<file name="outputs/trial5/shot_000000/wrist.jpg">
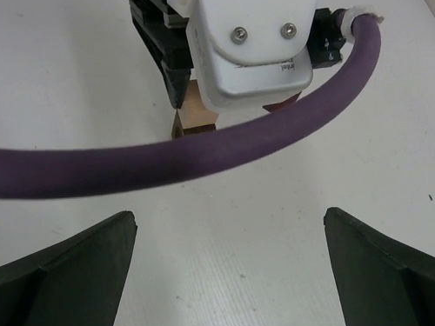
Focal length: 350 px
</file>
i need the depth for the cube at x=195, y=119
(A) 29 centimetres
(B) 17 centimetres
A
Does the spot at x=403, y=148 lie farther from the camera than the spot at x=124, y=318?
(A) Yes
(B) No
A
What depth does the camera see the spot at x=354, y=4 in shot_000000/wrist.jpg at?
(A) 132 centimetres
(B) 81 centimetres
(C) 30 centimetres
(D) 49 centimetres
D
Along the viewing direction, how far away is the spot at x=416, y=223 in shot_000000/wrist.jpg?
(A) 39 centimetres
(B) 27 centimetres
A
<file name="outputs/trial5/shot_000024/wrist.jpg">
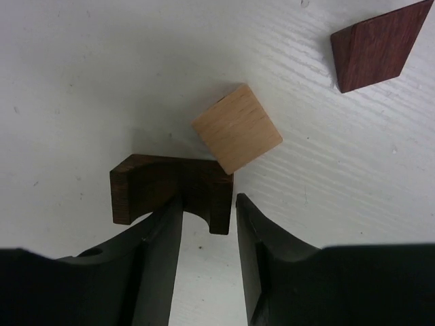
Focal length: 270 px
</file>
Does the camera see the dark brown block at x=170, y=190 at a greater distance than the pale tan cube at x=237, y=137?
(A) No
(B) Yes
B
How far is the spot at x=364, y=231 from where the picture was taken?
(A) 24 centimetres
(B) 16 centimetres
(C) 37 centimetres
B
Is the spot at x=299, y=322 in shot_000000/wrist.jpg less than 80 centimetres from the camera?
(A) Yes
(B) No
A
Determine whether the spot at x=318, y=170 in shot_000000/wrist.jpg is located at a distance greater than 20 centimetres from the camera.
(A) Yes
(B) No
A
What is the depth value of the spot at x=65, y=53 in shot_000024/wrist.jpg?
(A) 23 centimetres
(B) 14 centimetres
B
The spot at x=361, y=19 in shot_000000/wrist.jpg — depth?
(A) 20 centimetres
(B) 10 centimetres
B
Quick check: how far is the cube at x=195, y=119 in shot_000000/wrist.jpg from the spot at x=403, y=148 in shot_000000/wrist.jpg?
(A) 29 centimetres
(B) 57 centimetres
A
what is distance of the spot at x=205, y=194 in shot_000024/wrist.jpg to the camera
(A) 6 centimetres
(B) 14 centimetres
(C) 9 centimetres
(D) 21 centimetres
B
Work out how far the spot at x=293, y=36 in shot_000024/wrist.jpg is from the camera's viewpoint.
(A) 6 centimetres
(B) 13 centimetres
B
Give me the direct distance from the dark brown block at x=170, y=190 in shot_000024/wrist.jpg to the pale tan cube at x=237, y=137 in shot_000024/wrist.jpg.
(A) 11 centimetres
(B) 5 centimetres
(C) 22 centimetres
B
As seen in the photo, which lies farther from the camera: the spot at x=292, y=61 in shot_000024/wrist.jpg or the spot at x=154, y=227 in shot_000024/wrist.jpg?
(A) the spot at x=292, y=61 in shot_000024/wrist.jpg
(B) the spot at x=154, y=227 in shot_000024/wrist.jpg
A
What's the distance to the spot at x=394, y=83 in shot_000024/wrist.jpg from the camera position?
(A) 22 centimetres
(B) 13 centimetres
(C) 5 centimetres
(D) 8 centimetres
B
